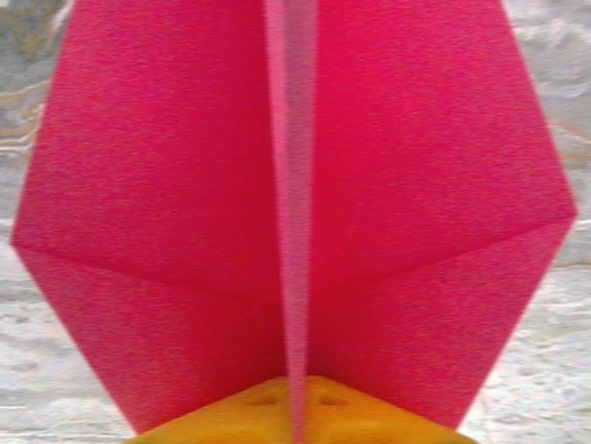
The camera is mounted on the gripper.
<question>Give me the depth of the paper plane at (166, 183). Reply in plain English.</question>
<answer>Judging by eye, the paper plane at (166, 183) is 8.9cm from the camera.</answer>
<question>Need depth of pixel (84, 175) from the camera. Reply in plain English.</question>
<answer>From the lens, pixel (84, 175) is about 8.8cm away.</answer>
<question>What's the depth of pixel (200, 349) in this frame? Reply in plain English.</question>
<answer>Looking through the camera, pixel (200, 349) is about 9.0cm away.</answer>
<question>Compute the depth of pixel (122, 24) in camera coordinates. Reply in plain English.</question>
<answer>The estimated depth of pixel (122, 24) from the camera is 8.5cm.</answer>
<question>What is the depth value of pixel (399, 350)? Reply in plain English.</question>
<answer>The distance between the lens and pixel (399, 350) is 8.8cm.</answer>
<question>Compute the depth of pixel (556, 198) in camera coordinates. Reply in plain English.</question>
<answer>Looking through the camera, pixel (556, 198) is about 9.7cm away.</answer>
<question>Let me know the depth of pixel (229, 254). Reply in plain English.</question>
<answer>The camera sees pixel (229, 254) at a depth of 9.1cm.</answer>
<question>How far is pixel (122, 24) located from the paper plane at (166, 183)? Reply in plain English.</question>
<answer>The segment joining pixel (122, 24) and the paper plane at (166, 183) has a length of 3.1cm.</answer>
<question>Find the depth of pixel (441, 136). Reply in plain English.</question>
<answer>Relative to the camera, pixel (441, 136) sits at a depth of 9.4cm.</answer>
